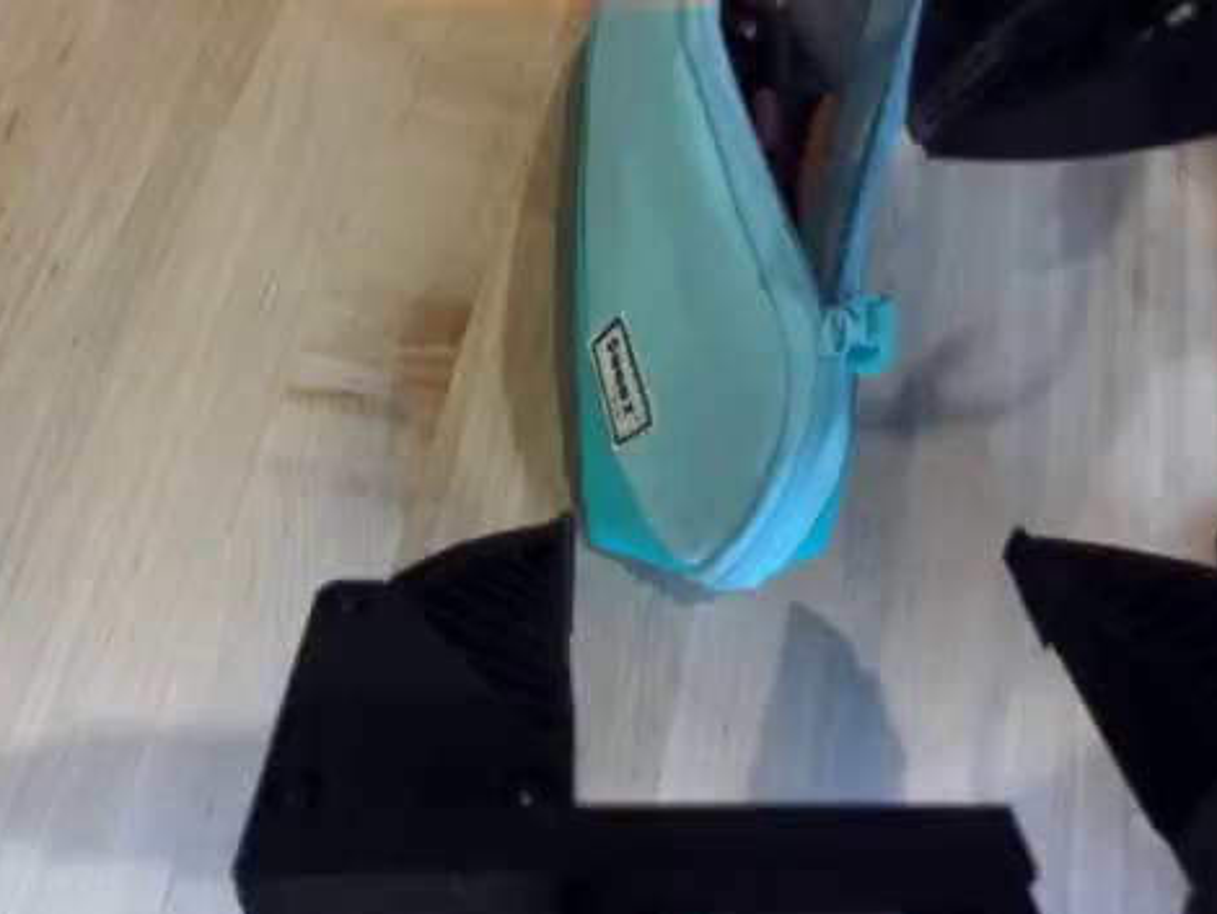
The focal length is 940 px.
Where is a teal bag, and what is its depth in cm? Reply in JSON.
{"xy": [697, 477], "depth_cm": 24.7}
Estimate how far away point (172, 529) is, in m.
0.262
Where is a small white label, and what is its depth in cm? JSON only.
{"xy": [627, 405], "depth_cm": 26.6}
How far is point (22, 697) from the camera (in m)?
0.241
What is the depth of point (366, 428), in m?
0.284
